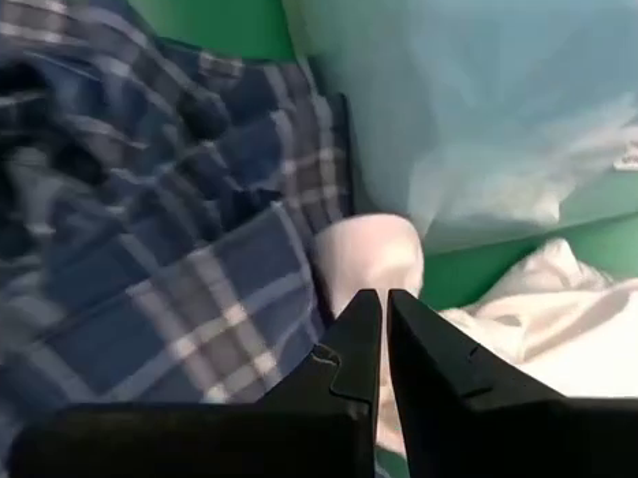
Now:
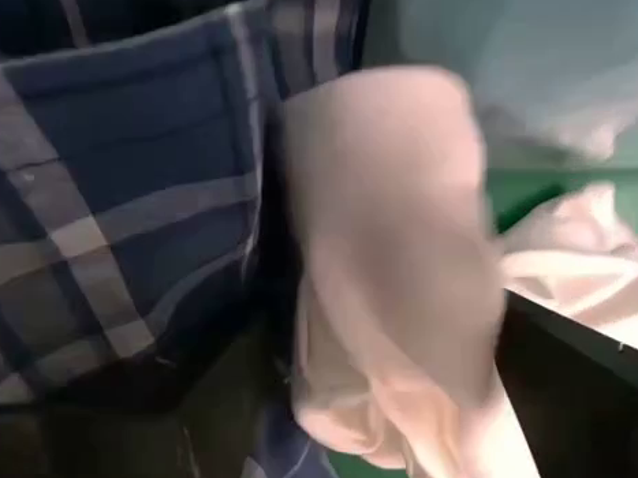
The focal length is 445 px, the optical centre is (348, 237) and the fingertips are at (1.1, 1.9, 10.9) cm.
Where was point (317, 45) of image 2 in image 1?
[328, 204]
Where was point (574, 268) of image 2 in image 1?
[542, 304]
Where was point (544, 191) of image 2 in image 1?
[523, 252]
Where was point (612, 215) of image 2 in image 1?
[572, 261]
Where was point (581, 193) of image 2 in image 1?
[543, 250]
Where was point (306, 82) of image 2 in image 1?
[325, 223]
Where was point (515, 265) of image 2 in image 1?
[496, 308]
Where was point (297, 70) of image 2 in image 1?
[319, 218]
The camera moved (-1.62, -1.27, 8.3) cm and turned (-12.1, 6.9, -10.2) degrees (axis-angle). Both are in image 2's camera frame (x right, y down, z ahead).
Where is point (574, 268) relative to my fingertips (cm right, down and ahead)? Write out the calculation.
Same point in image 1: (542, 304)
Lens distortion: small
Without the rotation = (542, 304) rotated by (12.1, -6.9, 10.2) degrees = (473, 236)
Disparity in x = 473 - 574 = -101 px
Pixels from centre = 473 - 348 = 125 px
Depth = (focal length * move right - pixels from centre * move ahead) / disparity = (445 * (-1.62) - 125 * 8.3) / (-101) = (-720.9 - 1037.5) / (-101) = -1758.4 / (-101) = 17.4 cm
Right of the camera = (x - centre x) * depth / focal length = (574 - 348) * 17.4 / 445 = 8.8 cm
Down from the camera = (y - centre y) * depth / focal length = (268 - 237) * 17.4 / 445 = 1.2 cm
From the fingertips = (right, down, depth) - fingertips = (8.8, 1.2, 17.4) - (1.1, 1.9, 10.9) = (7.7, -0.7, 6.5) cm
If I closed now, would that point be between the fingertips? no
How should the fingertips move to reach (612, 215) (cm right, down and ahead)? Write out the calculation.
Same point in image 1: (572, 261)
Lens distortion: small
Without the rotation = (572, 261) rotated by (12.1, -6.9, 10.2) degrees = (510, 201)
Disparity in x = 510 - 612 = -102 px
Pixels from centre = 510 - 348 = 162 px
Depth = (focal length * move right - pixels from centre * move ahead) / disparity = (445 * (-1.62) - 162 * 8.3) / (-102) = (-720.9 - 1344.6) / (-102) = -2065.5 / (-102) = 20.2 cm
Right of the camera = (x - centre x) * depth / focal length = (612 - 348) * 20.2 / 445 = 12.0 cm
Down from the camera = (y - centre y) * depth / focal length = (215 - 237) * 20.2 / 445 = -1.0 cm
From the fingertips = (right, down, depth) - fingertips = (12.0, -1.0, 20.2) - (1.1, 1.9, 10.9) = (10.9, -2.9, 9.3) cm
If I closed now, would that point be between the fingertips? no
